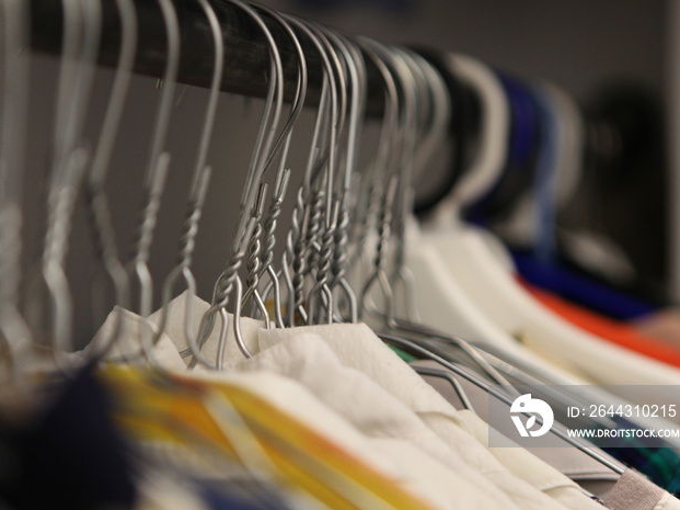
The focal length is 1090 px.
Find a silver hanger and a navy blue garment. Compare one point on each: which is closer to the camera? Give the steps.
Silver hanger: pixel (311, 190), depth: about 41.1 cm
Navy blue garment: pixel (580, 289), depth: about 58.1 cm
Depths: 41.1 < 58.1
Closer to the camera: silver hanger
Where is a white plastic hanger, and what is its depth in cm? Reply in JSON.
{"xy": [424, 255], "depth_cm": 51.4}
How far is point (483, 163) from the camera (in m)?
0.556
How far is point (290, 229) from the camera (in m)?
0.410
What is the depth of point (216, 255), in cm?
40.7
